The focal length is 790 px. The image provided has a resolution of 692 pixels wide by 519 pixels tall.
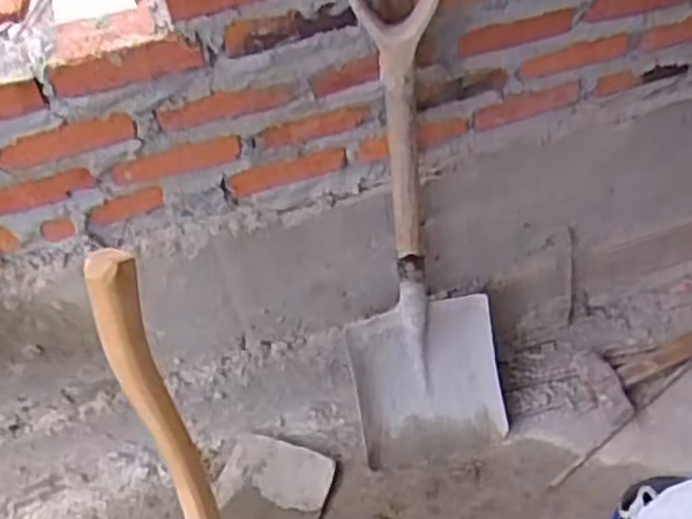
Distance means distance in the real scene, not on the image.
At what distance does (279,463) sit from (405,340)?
31.1 centimetres

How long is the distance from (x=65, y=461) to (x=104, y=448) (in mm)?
66

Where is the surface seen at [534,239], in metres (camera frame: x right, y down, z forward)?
(0.314, -0.033, 1.290)

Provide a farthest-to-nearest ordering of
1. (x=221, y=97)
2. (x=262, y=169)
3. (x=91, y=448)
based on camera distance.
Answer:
1. (x=91, y=448)
2. (x=262, y=169)
3. (x=221, y=97)

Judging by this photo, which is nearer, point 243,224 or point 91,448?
point 243,224

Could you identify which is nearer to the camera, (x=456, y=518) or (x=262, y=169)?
(x=262, y=169)

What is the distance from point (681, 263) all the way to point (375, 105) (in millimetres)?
752

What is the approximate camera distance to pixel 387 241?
118.0 cm

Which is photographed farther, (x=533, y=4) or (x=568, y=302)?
(x=568, y=302)

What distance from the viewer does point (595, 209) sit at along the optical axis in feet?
4.224

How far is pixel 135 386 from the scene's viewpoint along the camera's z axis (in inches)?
30.31

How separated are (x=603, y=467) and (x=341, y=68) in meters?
0.776

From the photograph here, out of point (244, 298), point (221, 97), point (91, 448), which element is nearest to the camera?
point (221, 97)

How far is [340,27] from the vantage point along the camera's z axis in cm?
93.9

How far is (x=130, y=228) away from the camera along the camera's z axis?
3.540ft

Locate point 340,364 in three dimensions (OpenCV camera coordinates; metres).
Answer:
(-0.008, 0.180, 1.335)

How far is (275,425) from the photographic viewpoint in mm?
1393

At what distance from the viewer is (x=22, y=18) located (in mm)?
1583

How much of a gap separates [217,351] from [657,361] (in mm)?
755

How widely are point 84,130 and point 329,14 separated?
1.029 feet

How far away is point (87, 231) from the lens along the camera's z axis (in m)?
1.064

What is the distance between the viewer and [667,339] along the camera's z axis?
1.413m

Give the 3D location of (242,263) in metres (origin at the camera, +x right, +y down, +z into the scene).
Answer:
(-0.147, 0.007, 1.147)
